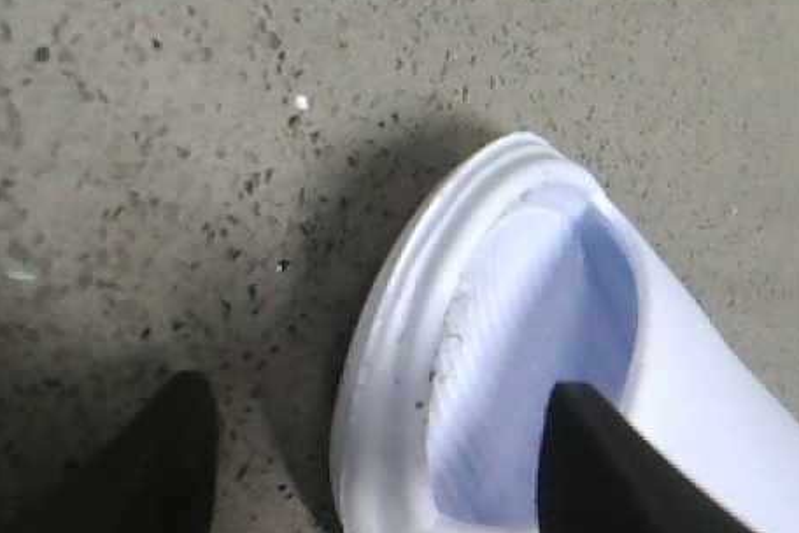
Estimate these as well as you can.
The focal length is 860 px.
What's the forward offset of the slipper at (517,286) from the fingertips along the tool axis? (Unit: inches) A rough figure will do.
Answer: 2 inches forward.
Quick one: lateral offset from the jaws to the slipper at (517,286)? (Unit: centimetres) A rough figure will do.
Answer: I'd say 3 centimetres right.
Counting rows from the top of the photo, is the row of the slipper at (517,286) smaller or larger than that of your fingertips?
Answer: The row number is smaller for the slipper at (517,286).
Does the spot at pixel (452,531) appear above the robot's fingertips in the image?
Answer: No.
